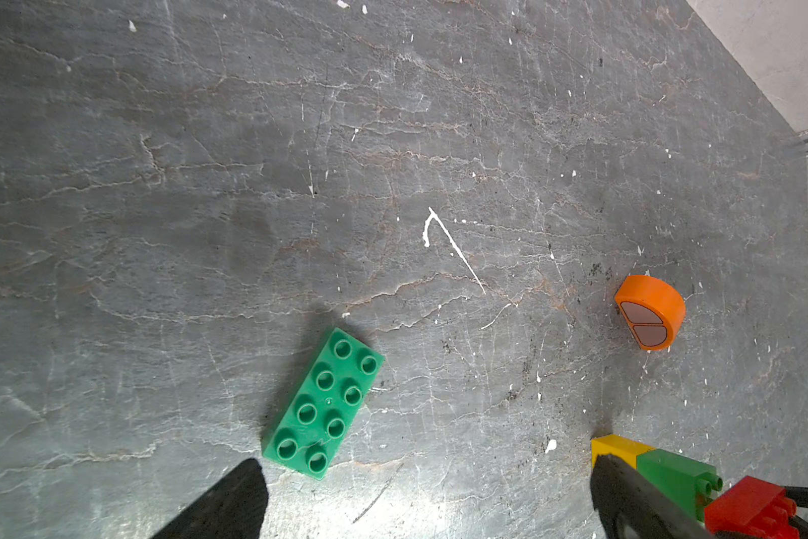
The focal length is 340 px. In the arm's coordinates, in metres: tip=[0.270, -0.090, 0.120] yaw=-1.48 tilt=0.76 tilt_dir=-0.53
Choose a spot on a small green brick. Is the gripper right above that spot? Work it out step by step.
Small green brick: at (303, 442)
Going straight down, the gripper lands at: (348, 417)
Gap right in the image ≈ -0.020 m
Gap up in the image ≈ -0.009 m
Image right, in the arm's axes = (cos(yaw), sin(yaw)) = (cos(-1.48), sin(-1.48)) = (0.091, -0.996)
Image up, in the arm's axes = (-sin(yaw), cos(yaw)) = (0.996, 0.091)
Move = gap right * image right + gap up * image up = -0.020 * (0.091, -0.996) + (-0.009) * (0.996, 0.091) = (-0.011, 0.019) m
Goal = tip + move = (0.270, -0.090) + (-0.011, 0.019) = (0.259, -0.071) m
Distance to move = sqrt((-0.011)^2 + 0.019^2) = 0.022 m
Lined up (within 0.02 m)? 0.022 >= 0.02, so no
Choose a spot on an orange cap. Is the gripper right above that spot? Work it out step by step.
Orange cap: at (649, 301)
Going straight down, the gripper lands at: (348, 417)
Gap right in the image ≈ 0.262 m
Gap up in the image ≈ 0.068 m
Image right, in the arm's axes = (cos(yaw), sin(yaw)) = (cos(-1.48), sin(-1.48)) = (0.091, -0.996)
Image up, in the arm's axes = (-sin(yaw), cos(yaw)) = (0.996, 0.091)
Move = gap right * image right + gap up * image up = 0.262 * (0.091, -0.996) + 0.068 * (0.996, 0.091) = (0.092, -0.255) m
Goal = tip + move = (0.270, -0.090) + (0.092, -0.255) = (0.362, -0.345) m
Distance to move = sqrt(0.092^2 + (-0.255)^2) = 0.271 m
Lined up (within 0.02 m)? 0.271 >= 0.02, so no
